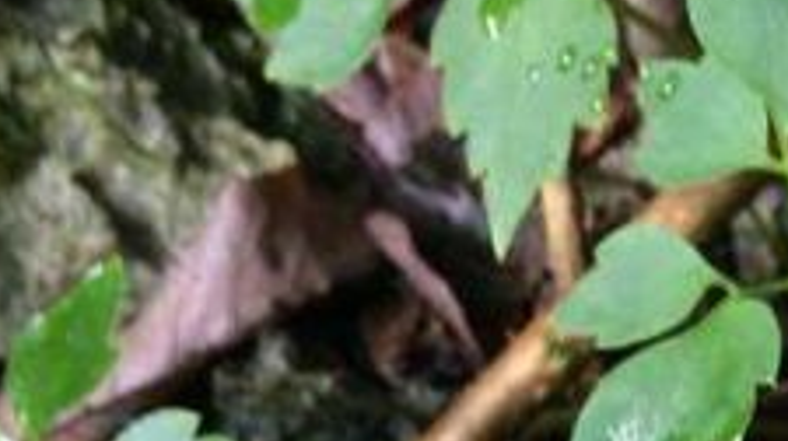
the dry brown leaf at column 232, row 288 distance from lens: 45 cm.
